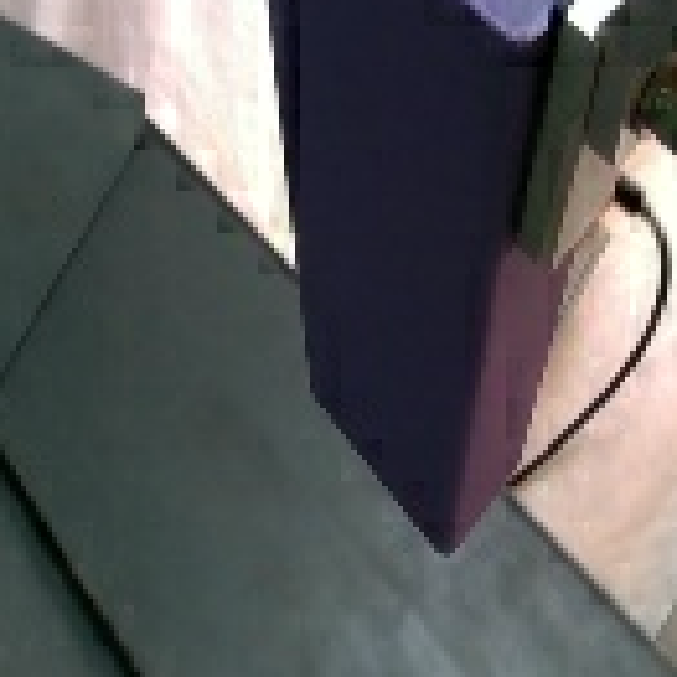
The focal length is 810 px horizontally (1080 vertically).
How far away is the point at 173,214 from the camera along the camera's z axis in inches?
23.15

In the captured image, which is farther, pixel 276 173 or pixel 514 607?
pixel 276 173

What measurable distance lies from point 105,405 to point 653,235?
35.1 centimetres

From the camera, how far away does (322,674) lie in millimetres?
428

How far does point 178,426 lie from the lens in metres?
0.501

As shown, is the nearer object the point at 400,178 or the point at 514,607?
the point at 400,178

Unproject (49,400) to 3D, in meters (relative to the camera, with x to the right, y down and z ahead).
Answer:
(-0.178, 0.028, 0.509)

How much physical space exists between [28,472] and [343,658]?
0.203 metres

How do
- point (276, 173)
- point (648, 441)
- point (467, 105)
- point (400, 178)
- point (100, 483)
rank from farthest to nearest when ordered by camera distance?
1. point (276, 173)
2. point (648, 441)
3. point (100, 483)
4. point (400, 178)
5. point (467, 105)

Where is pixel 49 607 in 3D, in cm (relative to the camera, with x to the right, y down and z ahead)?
(-15.1, 10.5, 43.9)

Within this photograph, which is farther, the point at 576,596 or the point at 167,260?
the point at 167,260

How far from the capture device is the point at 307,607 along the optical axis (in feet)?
1.462

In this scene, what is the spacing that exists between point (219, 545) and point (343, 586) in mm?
71

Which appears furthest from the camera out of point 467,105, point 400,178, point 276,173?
point 276,173

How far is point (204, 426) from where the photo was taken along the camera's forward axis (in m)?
0.501

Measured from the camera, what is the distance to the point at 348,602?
0.447 meters

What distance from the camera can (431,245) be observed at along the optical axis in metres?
0.142

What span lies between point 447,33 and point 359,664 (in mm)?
358

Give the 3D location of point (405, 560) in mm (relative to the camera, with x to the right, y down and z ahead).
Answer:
(38, 92, 459)

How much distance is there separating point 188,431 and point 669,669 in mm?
287

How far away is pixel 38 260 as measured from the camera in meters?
0.544

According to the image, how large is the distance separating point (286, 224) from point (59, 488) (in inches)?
10.15

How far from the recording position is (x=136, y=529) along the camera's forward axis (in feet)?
1.531
